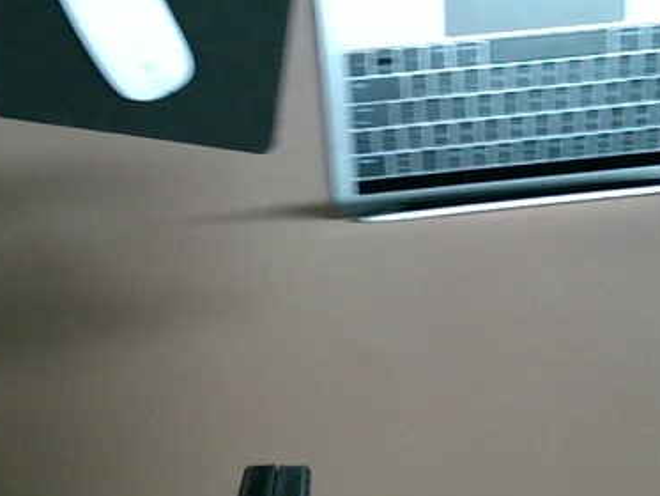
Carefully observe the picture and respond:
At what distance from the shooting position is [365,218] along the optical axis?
522mm

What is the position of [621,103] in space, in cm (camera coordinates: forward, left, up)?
(50.1, -21.3, 10.5)

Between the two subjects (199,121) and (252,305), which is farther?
(252,305)

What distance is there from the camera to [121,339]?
540mm

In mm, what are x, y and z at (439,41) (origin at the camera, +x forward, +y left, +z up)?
(480, -77, 144)

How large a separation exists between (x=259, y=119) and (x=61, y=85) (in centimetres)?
14.1

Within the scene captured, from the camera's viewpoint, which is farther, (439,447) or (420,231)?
(439,447)

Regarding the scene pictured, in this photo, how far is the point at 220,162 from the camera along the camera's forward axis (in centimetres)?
50.3

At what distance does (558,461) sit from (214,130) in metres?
0.405

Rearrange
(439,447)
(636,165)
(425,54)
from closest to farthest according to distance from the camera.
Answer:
(425,54) → (636,165) → (439,447)

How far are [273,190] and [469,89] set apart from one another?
0.160 meters

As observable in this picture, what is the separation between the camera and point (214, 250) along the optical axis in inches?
20.58

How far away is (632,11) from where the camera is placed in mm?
482

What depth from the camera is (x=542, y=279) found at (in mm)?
546

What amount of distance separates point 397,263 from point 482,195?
0.270ft

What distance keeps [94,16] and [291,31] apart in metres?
0.131

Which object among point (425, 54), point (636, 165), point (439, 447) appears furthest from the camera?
point (439, 447)

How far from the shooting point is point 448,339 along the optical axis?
557 millimetres

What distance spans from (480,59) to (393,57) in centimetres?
6.2

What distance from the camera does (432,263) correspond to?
53.6 centimetres

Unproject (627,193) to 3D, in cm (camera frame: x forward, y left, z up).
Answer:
(52.7, -22.8, 4.1)

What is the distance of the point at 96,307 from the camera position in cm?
53.1
